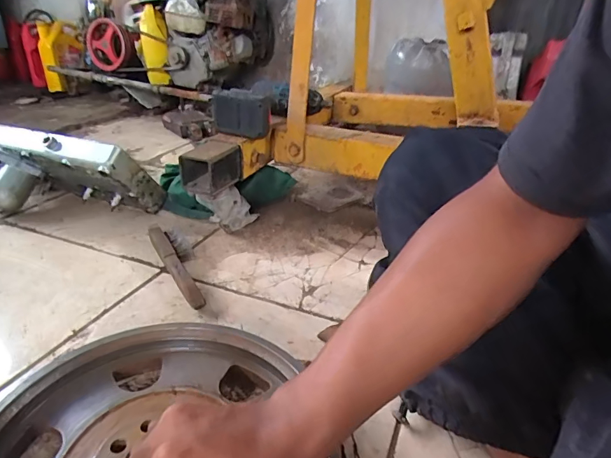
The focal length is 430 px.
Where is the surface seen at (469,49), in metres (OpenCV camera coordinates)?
(0.313, -0.344, 0.851)

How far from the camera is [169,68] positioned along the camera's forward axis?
153.5cm

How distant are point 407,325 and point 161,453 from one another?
7.30 inches

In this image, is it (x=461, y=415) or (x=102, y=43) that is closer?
(x=461, y=415)

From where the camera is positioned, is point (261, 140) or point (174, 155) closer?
point (261, 140)

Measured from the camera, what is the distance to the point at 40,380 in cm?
41.0

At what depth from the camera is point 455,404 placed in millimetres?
390

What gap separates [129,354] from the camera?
0.470 m

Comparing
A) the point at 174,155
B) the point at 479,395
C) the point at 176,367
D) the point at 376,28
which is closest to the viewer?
the point at 479,395

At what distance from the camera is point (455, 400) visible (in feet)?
1.283

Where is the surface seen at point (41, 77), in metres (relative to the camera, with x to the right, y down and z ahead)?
(-1.212, -0.693, 1.917)

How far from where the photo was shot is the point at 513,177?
31.3 centimetres

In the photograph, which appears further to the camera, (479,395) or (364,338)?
(479,395)

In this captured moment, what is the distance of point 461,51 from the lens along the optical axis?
85.3cm

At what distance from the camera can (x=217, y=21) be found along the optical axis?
142.6 cm

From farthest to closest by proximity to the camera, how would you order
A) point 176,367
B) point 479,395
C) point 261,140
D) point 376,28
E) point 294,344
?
1. point 376,28
2. point 261,140
3. point 294,344
4. point 176,367
5. point 479,395

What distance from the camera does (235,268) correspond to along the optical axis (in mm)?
705

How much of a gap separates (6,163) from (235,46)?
0.909 metres

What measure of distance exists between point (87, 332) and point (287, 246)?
1.178 ft

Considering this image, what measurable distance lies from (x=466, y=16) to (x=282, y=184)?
0.455 meters

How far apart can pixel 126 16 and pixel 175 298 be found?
1.557m

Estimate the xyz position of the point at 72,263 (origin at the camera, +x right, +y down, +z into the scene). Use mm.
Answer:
(-377, 56, 681)

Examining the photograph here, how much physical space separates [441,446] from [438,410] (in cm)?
6.0
